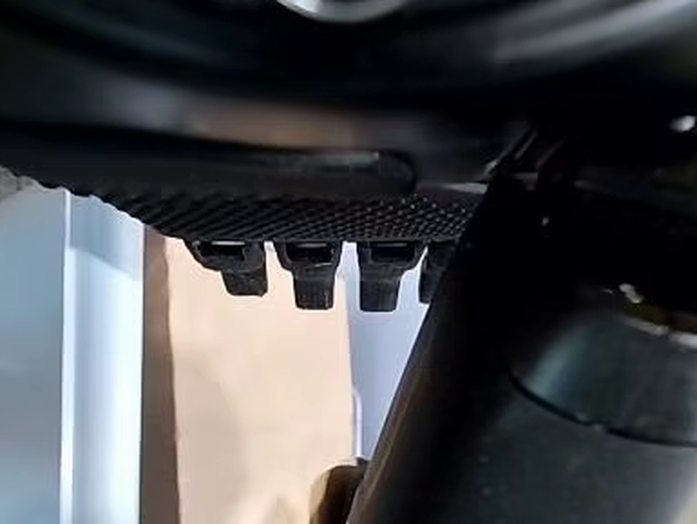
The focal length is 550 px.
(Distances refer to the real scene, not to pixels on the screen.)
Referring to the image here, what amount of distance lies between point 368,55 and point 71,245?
225 millimetres

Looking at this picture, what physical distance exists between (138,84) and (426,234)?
6.0 centimetres

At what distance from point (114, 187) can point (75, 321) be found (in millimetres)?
194

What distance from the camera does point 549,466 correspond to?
6.4 cm

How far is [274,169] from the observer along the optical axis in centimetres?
6.8

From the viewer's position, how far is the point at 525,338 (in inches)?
2.46

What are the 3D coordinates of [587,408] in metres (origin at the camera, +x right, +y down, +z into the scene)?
(0.027, 0.017, 0.061)

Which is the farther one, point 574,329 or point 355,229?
point 355,229

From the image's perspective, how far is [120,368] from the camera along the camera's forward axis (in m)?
0.240

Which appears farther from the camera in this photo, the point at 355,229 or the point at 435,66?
the point at 355,229

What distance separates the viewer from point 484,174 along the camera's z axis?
0.232 feet

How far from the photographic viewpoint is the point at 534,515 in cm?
6.6

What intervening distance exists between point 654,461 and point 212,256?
115 millimetres

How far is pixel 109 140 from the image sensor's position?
0.209 feet

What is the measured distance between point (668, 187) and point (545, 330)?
0.86 inches

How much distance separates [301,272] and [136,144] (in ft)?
0.355

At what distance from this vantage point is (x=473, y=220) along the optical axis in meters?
0.074

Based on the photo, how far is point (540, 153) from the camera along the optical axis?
66 mm

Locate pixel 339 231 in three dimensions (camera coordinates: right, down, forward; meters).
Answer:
(-0.002, -0.005, 0.105)

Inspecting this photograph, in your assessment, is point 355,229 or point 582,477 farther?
point 355,229

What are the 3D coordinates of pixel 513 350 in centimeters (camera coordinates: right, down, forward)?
(1.9, 1.1, 6.3)
